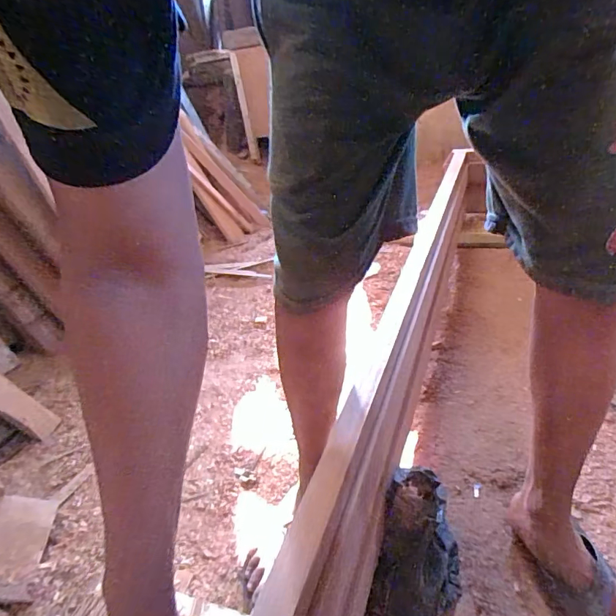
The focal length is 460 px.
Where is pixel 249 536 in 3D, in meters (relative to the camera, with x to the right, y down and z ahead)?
(-0.096, 0.387, 0.770)

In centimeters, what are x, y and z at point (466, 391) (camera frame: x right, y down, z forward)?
(35.7, 18.7, 100.1)

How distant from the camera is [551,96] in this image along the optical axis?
0.424 metres

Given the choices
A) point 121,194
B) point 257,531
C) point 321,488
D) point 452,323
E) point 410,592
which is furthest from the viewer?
point 452,323

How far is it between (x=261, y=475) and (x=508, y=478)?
0.458 metres

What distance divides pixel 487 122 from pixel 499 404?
2.169 ft

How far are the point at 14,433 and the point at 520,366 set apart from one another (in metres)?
1.173

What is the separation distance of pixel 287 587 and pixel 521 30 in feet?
1.794

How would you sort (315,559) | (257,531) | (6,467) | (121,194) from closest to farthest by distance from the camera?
(121,194)
(315,559)
(257,531)
(6,467)

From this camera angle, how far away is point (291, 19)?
471 mm

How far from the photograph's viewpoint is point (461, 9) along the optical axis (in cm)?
43.7

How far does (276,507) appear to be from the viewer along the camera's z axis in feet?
2.618

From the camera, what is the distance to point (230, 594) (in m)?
0.691

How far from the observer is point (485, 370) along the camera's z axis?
3.452ft

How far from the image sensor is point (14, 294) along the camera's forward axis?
1.456 meters

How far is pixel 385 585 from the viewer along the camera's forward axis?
1.965 feet

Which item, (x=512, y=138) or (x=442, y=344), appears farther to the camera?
(x=442, y=344)

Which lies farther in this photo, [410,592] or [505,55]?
[410,592]

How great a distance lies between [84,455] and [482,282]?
1202mm

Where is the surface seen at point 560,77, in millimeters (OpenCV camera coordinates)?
(232, -211, 416)

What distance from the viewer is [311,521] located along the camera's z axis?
45.3cm

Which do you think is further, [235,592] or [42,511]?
[42,511]

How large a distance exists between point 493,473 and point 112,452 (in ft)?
2.259
